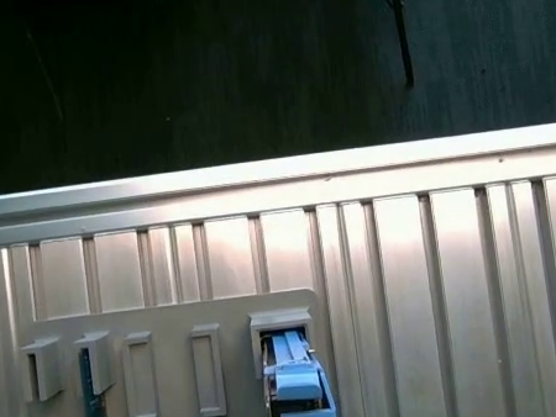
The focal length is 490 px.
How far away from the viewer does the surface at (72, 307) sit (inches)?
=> 12.9 inches, roughly.
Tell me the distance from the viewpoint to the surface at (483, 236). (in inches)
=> Approximately 13.5 inches.
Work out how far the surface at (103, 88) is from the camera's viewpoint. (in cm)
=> That's 113.2 centimeters.
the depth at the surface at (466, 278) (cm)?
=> 34.1 centimeters.
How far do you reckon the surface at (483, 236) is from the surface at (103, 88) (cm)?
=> Somewhere around 100.6 centimeters.
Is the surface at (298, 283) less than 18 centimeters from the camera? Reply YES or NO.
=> NO
